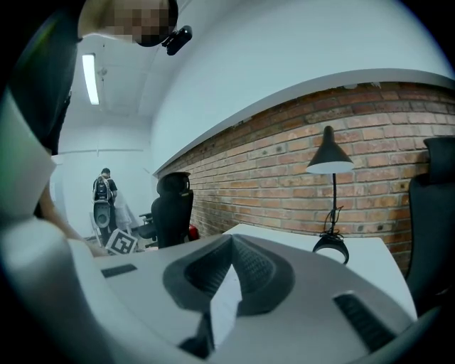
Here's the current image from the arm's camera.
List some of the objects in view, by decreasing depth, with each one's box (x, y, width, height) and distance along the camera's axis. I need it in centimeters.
red fire extinguisher: [188, 224, 11, 17]; 117.6 cm
black office chair: [139, 172, 54, 76]; 61.3 cm

